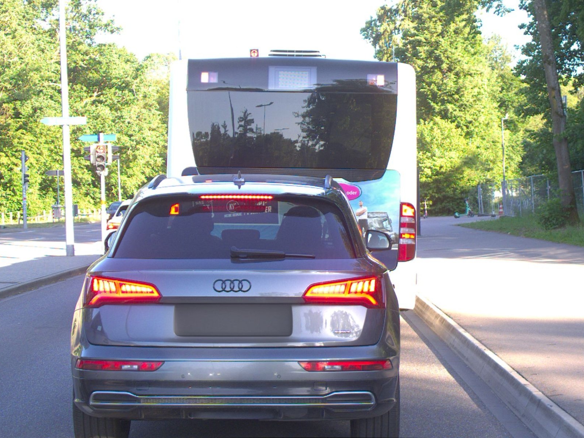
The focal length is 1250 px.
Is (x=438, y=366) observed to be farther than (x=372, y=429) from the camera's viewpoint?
Yes

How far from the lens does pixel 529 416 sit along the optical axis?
852 centimetres

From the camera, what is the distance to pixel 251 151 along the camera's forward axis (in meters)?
12.4

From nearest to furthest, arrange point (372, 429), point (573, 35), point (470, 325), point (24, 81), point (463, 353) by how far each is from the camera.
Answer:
1. point (372, 429)
2. point (463, 353)
3. point (470, 325)
4. point (573, 35)
5. point (24, 81)

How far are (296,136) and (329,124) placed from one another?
35 cm

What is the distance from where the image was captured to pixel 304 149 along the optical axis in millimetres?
12346

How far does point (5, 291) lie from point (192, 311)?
13.0 meters

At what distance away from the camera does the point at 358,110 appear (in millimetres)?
12282

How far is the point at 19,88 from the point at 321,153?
59.7m

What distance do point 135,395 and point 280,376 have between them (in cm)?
76

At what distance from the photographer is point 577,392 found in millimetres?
8691

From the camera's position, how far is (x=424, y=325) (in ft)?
48.6

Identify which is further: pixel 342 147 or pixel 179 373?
pixel 342 147

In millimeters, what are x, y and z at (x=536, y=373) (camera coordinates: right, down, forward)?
(1866, 1172, 9539)

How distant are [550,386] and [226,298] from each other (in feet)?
10.8

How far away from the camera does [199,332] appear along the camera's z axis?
6591mm

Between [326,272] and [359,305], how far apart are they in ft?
0.82

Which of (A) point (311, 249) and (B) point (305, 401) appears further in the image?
(A) point (311, 249)

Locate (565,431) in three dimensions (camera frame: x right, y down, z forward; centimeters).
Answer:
(165, 128, 754)

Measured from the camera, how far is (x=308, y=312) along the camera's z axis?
6641mm

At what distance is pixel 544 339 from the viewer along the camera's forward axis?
1169 centimetres

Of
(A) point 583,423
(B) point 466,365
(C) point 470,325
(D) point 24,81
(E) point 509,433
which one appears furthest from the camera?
(D) point 24,81

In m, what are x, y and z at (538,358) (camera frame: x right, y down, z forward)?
(2.05, 1.14, 10.33)
